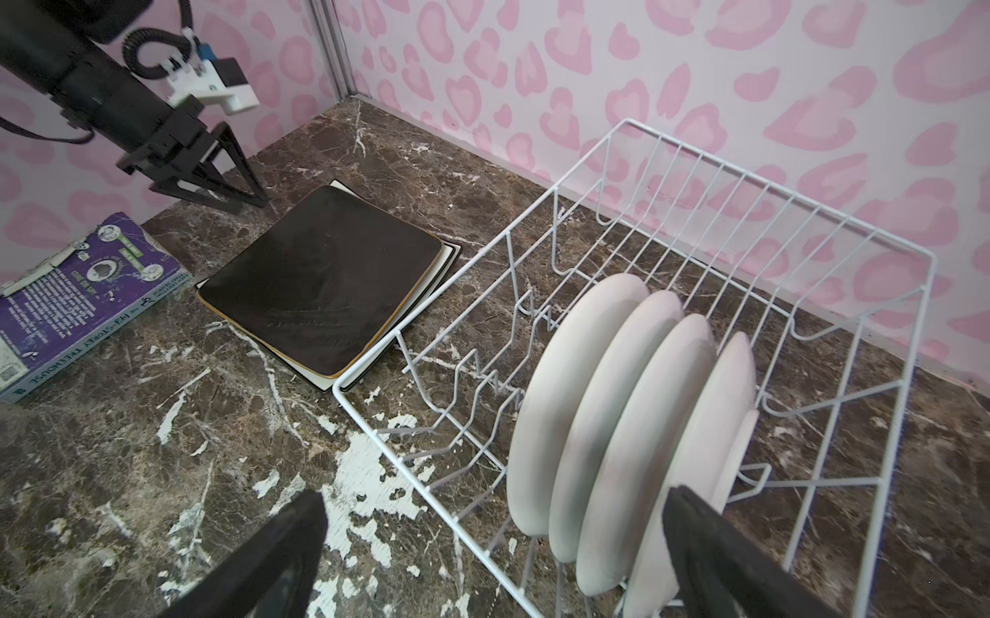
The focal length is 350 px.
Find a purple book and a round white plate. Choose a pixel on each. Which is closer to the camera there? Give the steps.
Purple book: at (118, 273), depth ≈ 41.2 cm
Round white plate: at (575, 348), depth ≈ 19.6 cm
Depths: 19.6 < 41.2
Closer to the camera: round white plate
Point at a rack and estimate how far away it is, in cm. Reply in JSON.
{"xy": [768, 262], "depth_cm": 45.7}
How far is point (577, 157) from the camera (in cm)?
52.0
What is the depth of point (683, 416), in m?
0.188
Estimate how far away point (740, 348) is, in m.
0.220
